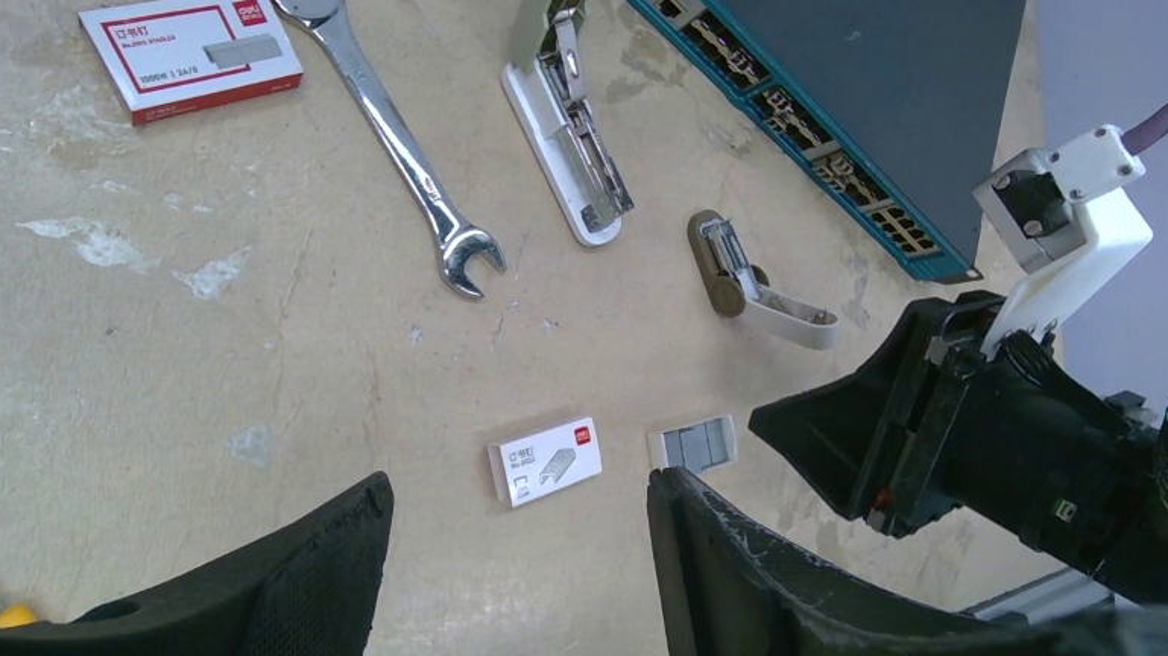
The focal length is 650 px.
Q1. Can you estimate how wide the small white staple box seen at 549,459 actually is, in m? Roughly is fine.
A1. Something like 0.03 m.

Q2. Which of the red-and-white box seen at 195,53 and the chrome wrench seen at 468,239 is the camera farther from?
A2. The chrome wrench is the farther one.

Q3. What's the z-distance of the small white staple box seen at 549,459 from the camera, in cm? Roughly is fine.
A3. The small white staple box seen at 549,459 sits about 32 cm away.

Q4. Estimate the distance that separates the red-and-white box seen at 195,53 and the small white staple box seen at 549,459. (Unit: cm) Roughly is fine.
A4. Around 22 cm.

